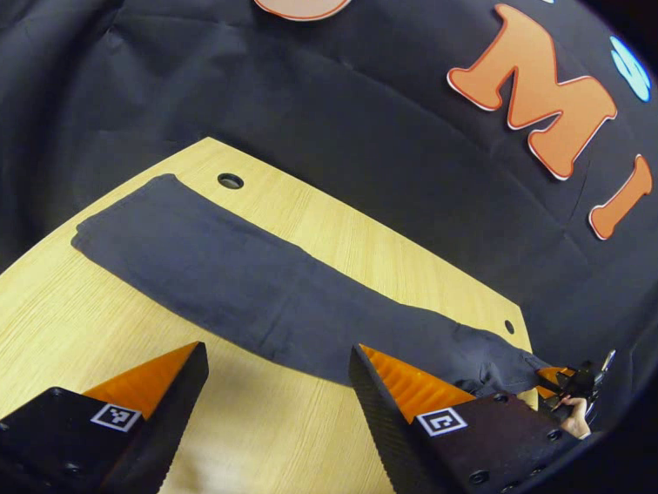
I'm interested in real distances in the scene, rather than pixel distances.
[request] What's the length of the vector from the spot at pixel <270, 422> to the spot at pixel <204, 143>?
[reply] 67.9 cm
[request] What's the length of the vector from the spot at pixel <97, 276> to the spot at pixel <225, 373>?
[reply] 20.4 cm
[request] What's the length of the vector from the spot at pixel <145, 211> to the spot at pixel <459, 123>?
[reply] 60.3 cm
